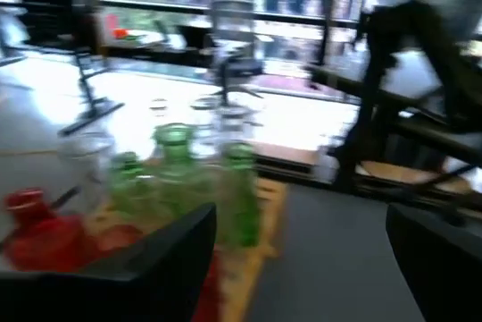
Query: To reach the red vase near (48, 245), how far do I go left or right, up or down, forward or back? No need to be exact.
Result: Left: 20 cm, down: 9 cm, forward: 10 cm
